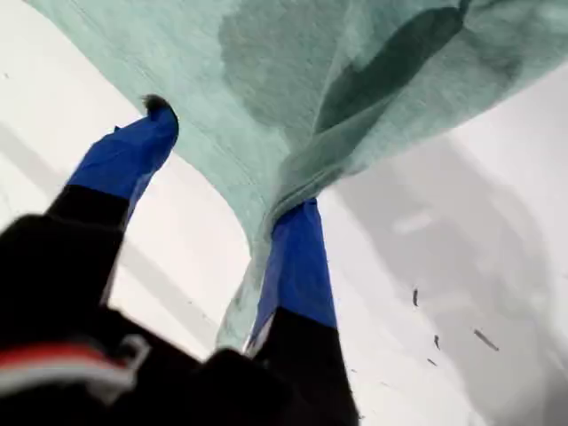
Question: Under 200 mm from the camera, point <75, 82>?
Answer: No.

Question: Which is closer to the camera if you compare point <27, 101> and point <475, 252>? Answer in a sentence.
Answer: Looking at point <27, 101> and point <475, 252>, what sits nearer the lens is point <475, 252>.

Question: Is point <475, 311> set back farther from the camera than point <369, 342>?
Answer: No.

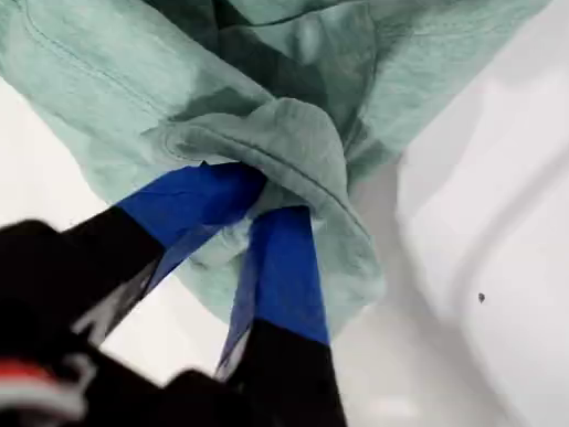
Question: Under 100 mm from the camera, point <66, 206>?
Answer: No.

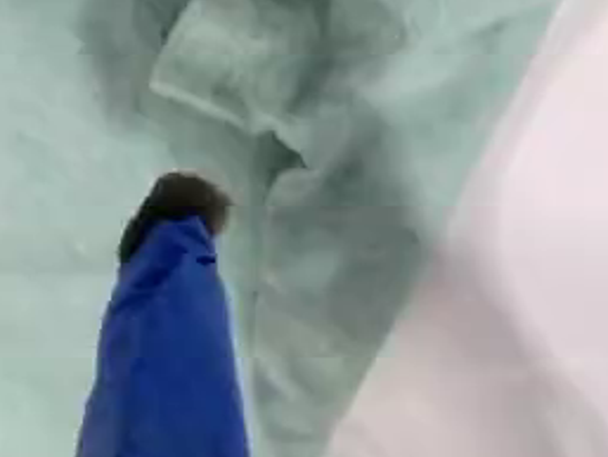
Question: Under 200 mm from the camera, point <604, 439>?
Answer: No.

